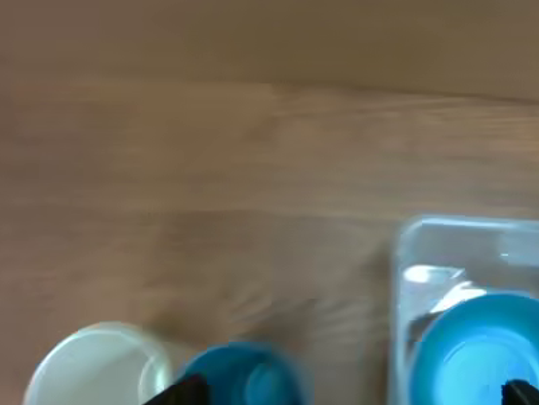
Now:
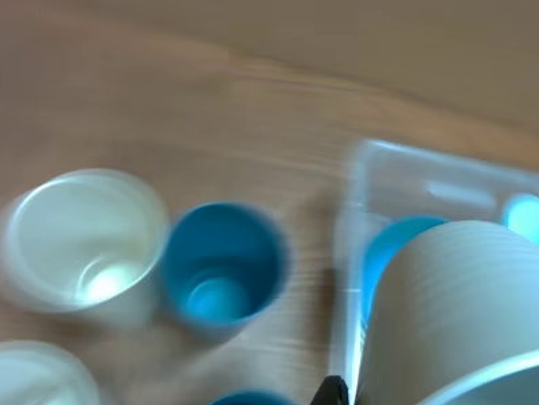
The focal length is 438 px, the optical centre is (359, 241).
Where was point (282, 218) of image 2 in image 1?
[342, 281]
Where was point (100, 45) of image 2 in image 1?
[151, 112]
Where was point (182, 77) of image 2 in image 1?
[229, 131]
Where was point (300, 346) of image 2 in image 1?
out of view
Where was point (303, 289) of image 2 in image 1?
[364, 363]
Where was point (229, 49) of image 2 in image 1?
[276, 86]
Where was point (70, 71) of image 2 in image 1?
[127, 148]
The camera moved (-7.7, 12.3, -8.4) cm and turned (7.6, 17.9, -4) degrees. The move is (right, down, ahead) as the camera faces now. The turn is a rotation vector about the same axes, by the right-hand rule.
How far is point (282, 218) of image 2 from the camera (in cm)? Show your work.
Match in image 1: (342, 281)
Lens distortion: small
With the camera's turn undone = (342, 281) rotated by (-7.6, -17.9, 4) degrees = (191, 339)
Shift in y = 339 - 218 = 121 px
Pixels from centre = 339 - 241 = 98 px
Depth = (focal length × move down - pixels from centre × move ahead) / shift = (438 × 12.3 - 98 × (-8.4)) / 121 = (5387.4 - (-823.2)) / 121 = 6210.6 / 121 = 51.3 cm
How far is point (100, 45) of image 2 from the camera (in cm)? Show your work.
Match in image 1: (151, 112)
Lens distortion: small
With the camera's turn undone = (151, 112) rotated by (-7.6, -17.9, 4) degrees = (-30, 129)
Shift in x = -30 - 100 = -130 px
Pixels from centre = -30 - 359 = -389 px
Depth = (focal length × move right - pixels from centre × move ahead) / shift = (438 × (-7.7) - (-389) × (-8.4)) / (-130) = (-3372.6 - 3267.6) / (-130) = -6640.2 / (-130) = 51.1 cm
